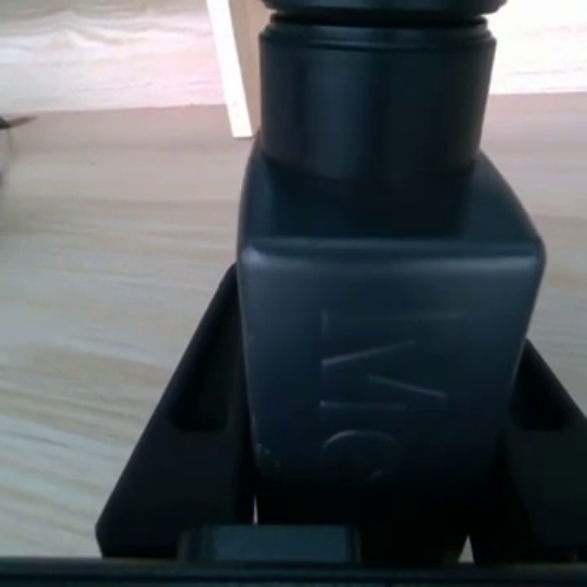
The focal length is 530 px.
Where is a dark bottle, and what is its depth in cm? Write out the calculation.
Position in the image: (390, 250)
Edges: (238, 242), (542, 242)
Size in pixels = 542 - 238 = 304 px
True size ~ 3.5 cm
Distance from the camera = focal length * true size / size in pixels = 530 * 3.5 / 304 = 6.1 cm
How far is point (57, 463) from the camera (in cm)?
17.6
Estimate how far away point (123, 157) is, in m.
0.431
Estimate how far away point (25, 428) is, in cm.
19.1
